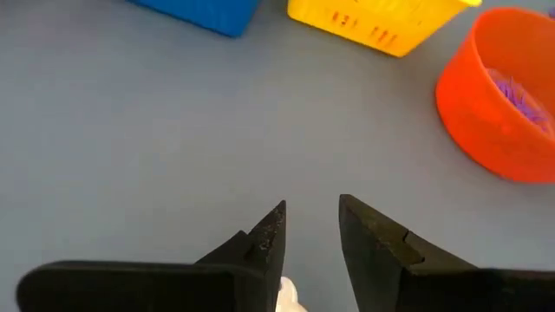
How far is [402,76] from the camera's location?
202mm

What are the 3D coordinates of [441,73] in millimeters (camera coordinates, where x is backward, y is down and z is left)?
(-211, -65, -122)

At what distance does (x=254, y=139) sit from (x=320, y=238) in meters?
0.062

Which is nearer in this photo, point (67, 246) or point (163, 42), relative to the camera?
point (67, 246)

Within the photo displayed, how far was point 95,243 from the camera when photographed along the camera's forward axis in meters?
0.114

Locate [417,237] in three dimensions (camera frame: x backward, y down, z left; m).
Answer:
(-0.070, 0.020, -0.035)

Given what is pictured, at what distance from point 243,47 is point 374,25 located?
0.085 meters

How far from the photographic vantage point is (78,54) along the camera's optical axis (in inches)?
5.90

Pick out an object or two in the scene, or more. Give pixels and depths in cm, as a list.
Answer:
- grey table (130, 130): 13.8 cm
- small white trinket (286, 297): 12.0 cm

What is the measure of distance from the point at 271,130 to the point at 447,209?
11.1 cm

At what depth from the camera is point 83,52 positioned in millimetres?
151

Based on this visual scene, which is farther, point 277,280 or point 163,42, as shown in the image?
point 163,42

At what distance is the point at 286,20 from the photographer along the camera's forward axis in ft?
0.656

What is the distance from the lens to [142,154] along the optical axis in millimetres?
134

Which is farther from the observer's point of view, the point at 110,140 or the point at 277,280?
the point at 110,140

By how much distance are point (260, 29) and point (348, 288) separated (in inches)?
6.55

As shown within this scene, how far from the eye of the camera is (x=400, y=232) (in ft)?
0.237

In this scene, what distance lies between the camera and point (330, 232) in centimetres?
13.9
